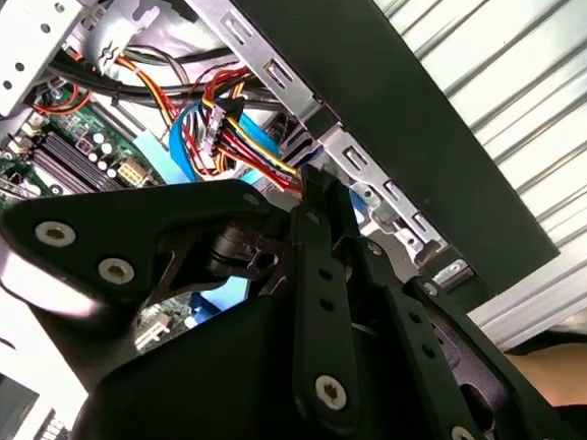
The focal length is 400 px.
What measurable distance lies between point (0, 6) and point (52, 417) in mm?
375

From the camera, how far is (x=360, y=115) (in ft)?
0.52

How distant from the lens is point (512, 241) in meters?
0.19

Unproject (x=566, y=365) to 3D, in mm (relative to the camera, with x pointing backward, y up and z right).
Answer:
(-467, -171, 320)

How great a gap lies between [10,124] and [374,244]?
12.97 inches

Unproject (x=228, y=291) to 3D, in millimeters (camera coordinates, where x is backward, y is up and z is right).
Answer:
(-221, -39, -36)

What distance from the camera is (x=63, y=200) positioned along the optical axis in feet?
0.25

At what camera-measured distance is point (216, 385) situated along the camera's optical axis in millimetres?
65

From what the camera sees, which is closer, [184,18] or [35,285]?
[35,285]

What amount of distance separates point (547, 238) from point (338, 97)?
0.12m

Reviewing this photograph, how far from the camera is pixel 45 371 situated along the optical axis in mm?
70

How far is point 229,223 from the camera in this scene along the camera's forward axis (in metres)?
0.10

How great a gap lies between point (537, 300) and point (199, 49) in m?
0.41

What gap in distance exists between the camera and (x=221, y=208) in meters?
0.10

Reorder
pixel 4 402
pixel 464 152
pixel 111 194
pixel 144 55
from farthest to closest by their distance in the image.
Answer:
1. pixel 4 402
2. pixel 144 55
3. pixel 464 152
4. pixel 111 194

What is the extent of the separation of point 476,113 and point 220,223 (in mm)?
302

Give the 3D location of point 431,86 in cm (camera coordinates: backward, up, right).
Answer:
(-15.4, 5.1, 5.3)

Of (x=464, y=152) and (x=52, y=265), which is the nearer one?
(x=52, y=265)

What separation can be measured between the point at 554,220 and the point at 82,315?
425mm

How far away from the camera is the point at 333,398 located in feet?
0.21

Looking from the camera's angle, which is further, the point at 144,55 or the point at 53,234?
the point at 144,55

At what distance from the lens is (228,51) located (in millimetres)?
301

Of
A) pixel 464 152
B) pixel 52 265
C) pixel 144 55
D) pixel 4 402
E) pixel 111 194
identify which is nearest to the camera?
pixel 52 265
